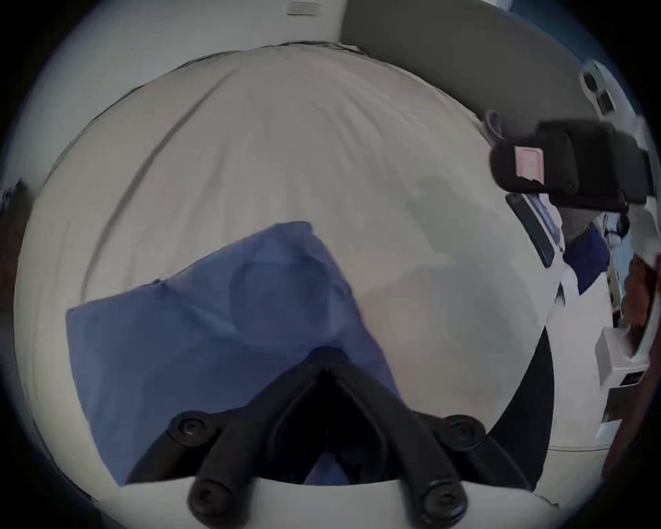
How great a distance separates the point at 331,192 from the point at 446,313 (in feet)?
0.496

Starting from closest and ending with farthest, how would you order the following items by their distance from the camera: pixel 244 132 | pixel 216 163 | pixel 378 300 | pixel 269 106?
pixel 378 300, pixel 216 163, pixel 244 132, pixel 269 106

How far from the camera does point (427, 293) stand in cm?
15.3

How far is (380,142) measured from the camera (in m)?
0.220

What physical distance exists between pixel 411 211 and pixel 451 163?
15.6cm

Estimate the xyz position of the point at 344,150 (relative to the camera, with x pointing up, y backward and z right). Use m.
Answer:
(0.133, -0.202, 0.016)

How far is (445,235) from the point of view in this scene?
0.584 ft

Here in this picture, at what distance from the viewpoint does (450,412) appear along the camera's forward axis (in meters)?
0.116

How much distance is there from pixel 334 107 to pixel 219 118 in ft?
0.583

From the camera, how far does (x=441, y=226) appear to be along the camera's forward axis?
18.2 cm

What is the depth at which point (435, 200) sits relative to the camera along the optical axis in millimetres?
194

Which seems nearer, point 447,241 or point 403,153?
point 447,241

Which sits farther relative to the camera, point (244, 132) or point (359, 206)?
point (244, 132)

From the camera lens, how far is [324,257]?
0.146m

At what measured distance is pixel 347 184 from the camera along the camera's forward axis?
0.592ft

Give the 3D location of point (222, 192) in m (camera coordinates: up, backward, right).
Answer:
(0.069, -0.158, -0.102)

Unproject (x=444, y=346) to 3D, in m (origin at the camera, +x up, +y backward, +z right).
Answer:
(-0.068, -0.138, 0.096)

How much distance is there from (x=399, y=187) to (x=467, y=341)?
16.8 cm

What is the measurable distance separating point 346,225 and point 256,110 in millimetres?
244

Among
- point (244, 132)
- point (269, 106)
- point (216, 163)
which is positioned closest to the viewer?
point (216, 163)

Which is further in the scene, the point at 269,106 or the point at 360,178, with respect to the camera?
the point at 269,106

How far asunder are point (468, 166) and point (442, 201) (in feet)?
0.476

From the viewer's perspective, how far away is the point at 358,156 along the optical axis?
20.1 cm
